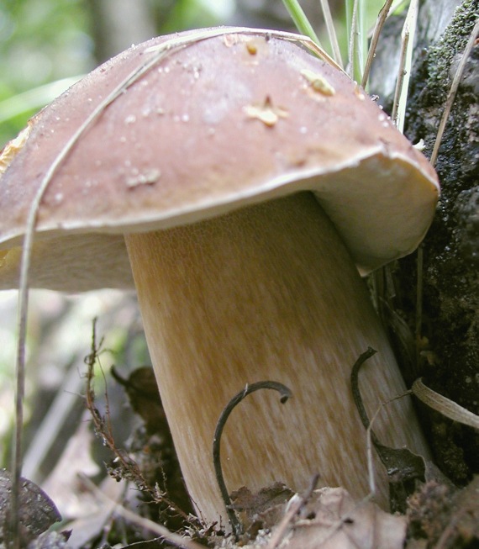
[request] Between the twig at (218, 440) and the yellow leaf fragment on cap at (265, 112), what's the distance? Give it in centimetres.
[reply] The distance is about 8.2 centimetres.
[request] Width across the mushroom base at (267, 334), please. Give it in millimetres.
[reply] It's about 59 millimetres across.
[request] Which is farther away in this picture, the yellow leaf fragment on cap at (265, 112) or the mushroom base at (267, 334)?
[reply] The farther one is the mushroom base.
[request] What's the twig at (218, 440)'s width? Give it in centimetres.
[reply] Somewhere near 1.9 centimetres.
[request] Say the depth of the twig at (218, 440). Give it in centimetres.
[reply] Depth: 19.8 centimetres.
